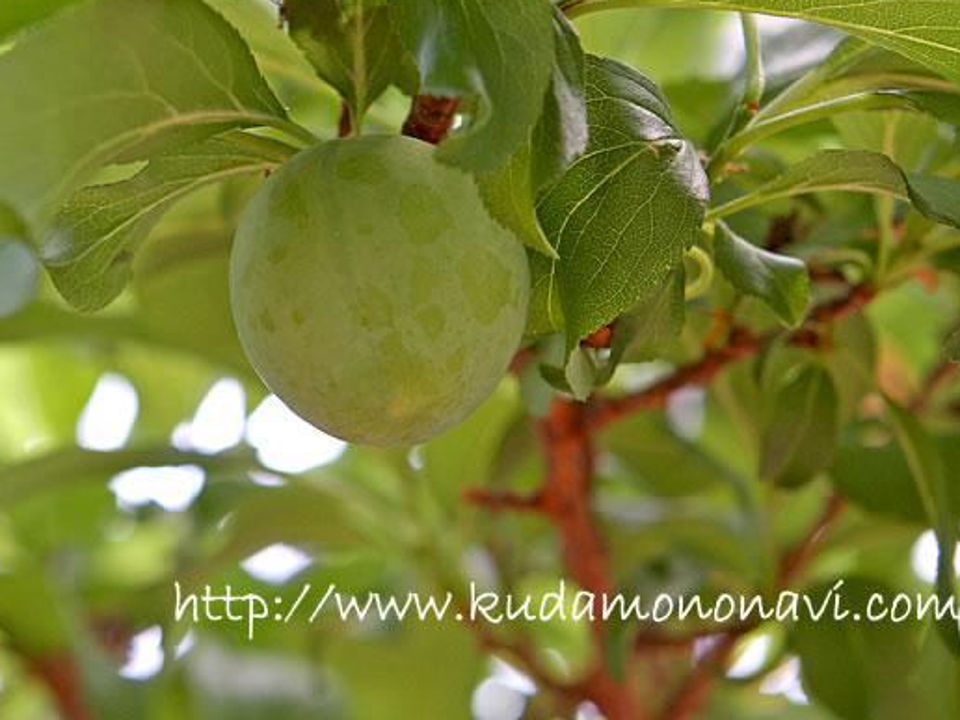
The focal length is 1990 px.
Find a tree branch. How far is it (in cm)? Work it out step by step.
Location: (719, 360)
Edges: (588, 423), (871, 289)
Apparent size = sqrt((871 - 588)^2 + (423 - 289)^2) = 313 px
Actual size: about 5.4 cm
Depth = focal length * actual size / apparent size = 1990 * 5.4 / 313 = 34.3 cm
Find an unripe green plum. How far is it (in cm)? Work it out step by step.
Location: (378, 289)
Edges: (304, 151), (449, 426)
Apparent size = sqrt((449 - 304)^2 + (426 - 151)^2) = 311 px
Actual size: about 3.9 cm
Depth = focal length * actual size / apparent size = 1990 * 3.9 / 311 = 25.0 cm
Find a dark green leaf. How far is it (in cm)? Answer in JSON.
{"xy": [92, 106], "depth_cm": 23.6}
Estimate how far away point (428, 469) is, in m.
0.425
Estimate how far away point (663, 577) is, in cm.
41.8
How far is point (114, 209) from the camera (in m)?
0.264
